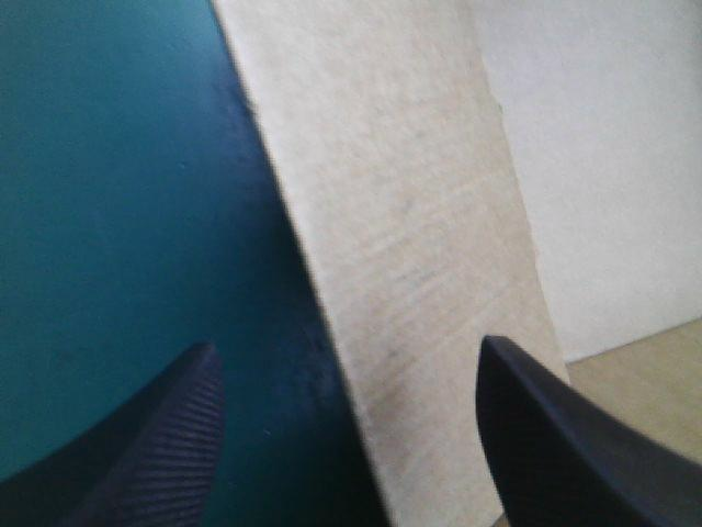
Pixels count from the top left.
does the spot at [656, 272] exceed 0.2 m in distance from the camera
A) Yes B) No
A
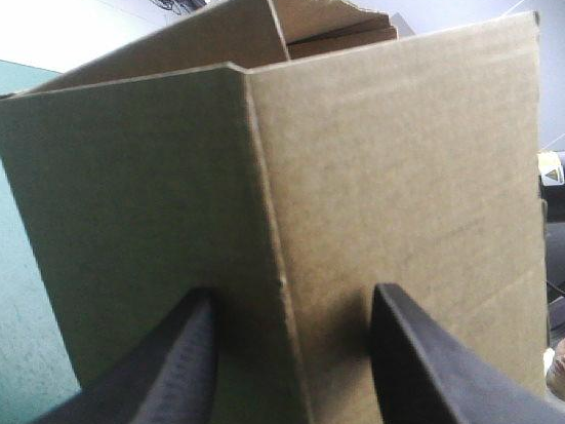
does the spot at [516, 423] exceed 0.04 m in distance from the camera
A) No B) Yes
B
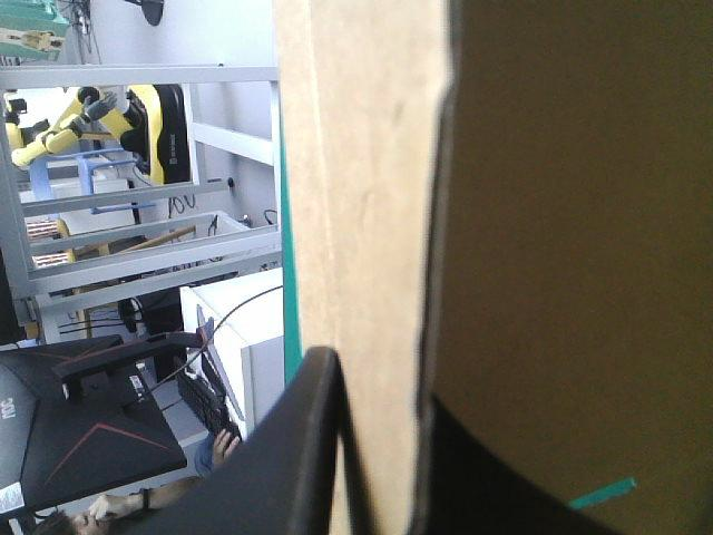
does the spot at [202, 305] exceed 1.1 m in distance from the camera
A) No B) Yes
B
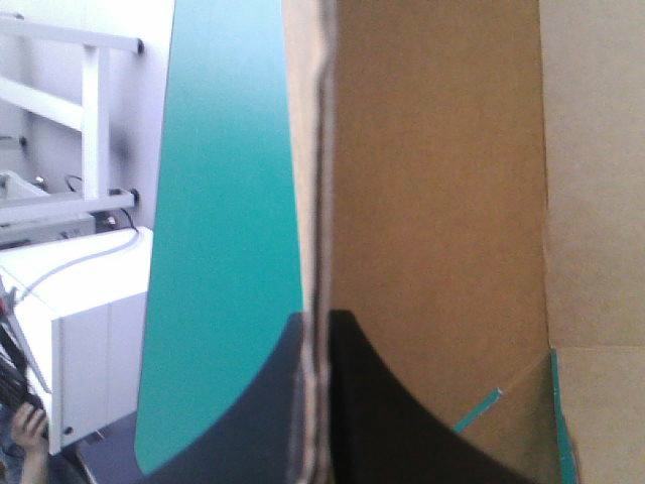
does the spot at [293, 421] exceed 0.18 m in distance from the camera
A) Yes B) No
B
